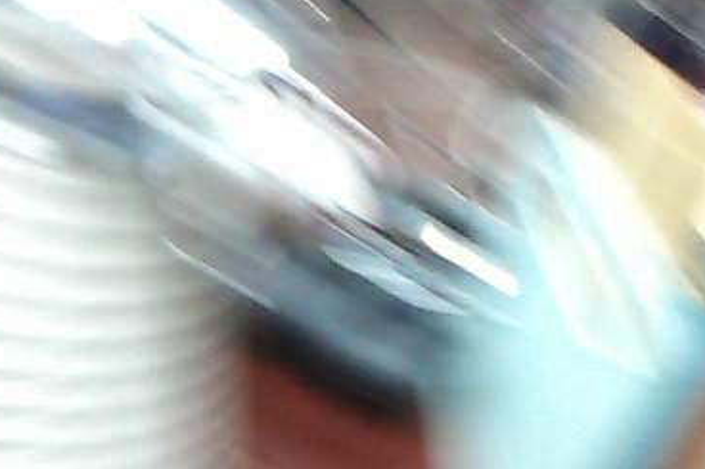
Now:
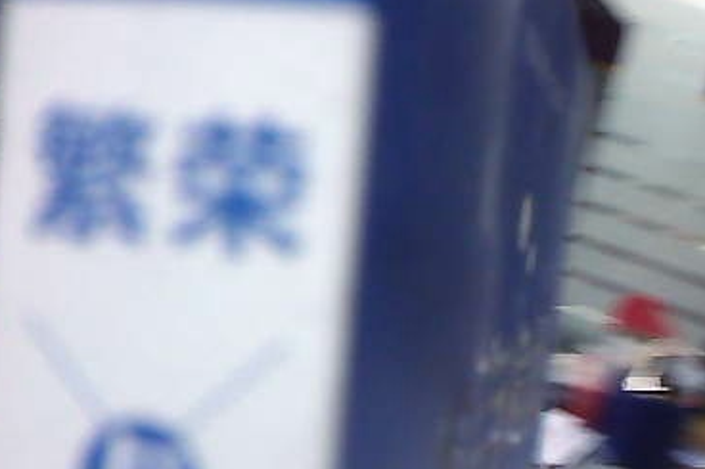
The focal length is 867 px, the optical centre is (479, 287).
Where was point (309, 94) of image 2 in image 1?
out of view
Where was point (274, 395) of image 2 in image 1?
out of view
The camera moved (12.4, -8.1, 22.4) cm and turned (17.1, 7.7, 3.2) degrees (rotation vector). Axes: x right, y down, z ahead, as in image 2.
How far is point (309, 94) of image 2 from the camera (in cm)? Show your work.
In image 1: out of view, so can't triangulate
Depth: about 5.2 cm
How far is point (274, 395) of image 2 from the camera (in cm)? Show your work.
In image 1: out of view, so can't triangulate
Depth: about 5.3 cm
